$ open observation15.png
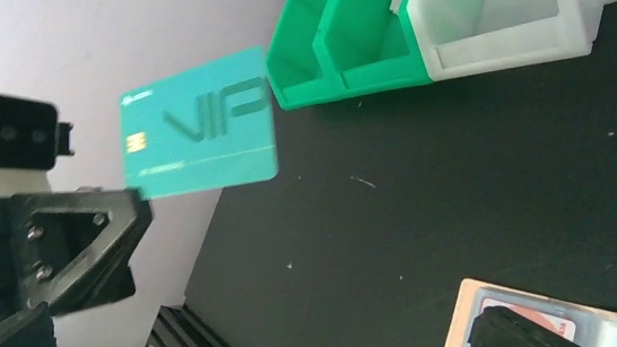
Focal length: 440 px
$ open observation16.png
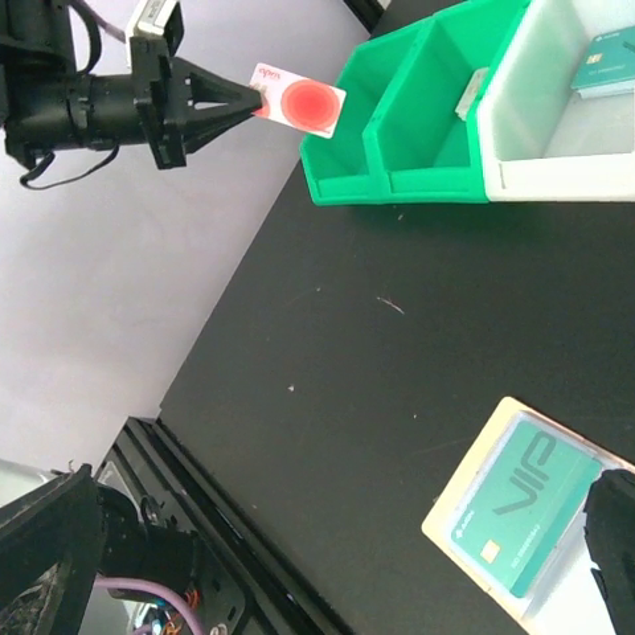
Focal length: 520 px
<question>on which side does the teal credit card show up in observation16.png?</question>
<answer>right</answer>
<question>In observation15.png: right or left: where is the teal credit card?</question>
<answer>left</answer>
